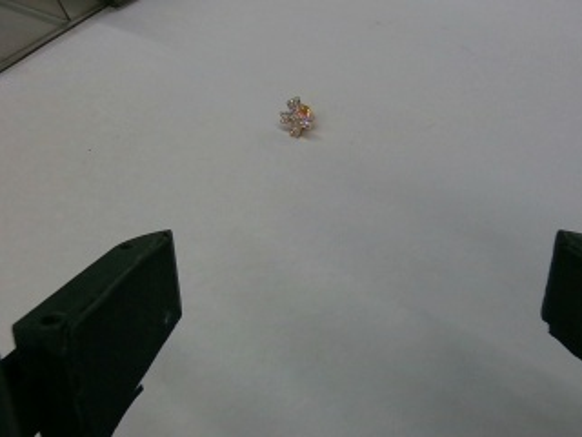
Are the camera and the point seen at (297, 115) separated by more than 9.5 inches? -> No
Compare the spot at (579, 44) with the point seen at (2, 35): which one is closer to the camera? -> The spot at (579, 44)
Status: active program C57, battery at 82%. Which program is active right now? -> Program C57.
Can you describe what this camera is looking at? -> A small, sparkly piece of jewellery that looks like a stud earring sits on a plain white surface. Two dark gripper fingers reach in from the lower left and right edges. Part of a greyish object or structure with a dark edge shows in the top left corner.
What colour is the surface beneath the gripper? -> The surface is white, looking slightly grey in the dim light.
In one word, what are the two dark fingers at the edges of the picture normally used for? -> Gripping
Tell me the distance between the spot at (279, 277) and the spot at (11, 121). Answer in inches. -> 6.5 inches
